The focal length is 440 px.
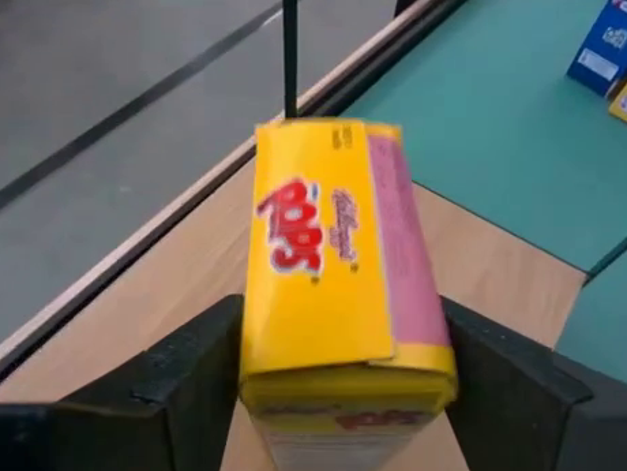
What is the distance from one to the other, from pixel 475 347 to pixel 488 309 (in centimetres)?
15.7

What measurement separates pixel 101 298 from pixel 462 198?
9.75 inches

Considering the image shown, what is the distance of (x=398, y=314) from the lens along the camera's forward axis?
8.5 centimetres

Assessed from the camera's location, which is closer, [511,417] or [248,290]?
[511,417]

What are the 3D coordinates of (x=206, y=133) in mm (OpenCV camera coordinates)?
(-410, -391, 1672)

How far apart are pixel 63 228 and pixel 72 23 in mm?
1256

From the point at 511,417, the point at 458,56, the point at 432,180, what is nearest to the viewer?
the point at 511,417

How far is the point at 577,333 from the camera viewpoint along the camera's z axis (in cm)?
26.8

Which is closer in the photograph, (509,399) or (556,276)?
(509,399)

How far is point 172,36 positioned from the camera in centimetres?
201.4

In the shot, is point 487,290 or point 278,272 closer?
point 278,272

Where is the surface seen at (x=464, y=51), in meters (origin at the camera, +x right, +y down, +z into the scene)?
(0.142, -0.175, 0.423)

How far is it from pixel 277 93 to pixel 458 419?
1834 millimetres

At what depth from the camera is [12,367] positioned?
25.1 centimetres

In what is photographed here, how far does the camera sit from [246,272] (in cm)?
23.7

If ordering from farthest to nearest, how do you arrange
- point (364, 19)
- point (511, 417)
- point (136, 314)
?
point (364, 19), point (136, 314), point (511, 417)

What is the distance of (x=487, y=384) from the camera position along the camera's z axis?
0.079 metres

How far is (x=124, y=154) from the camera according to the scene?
1.598 meters

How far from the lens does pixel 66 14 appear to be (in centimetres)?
212.5

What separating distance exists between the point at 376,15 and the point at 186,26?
0.917 meters

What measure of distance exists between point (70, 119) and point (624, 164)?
185.9cm

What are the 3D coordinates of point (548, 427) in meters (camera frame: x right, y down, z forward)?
(0.033, 0.027, 0.063)

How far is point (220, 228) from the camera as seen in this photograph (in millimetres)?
252
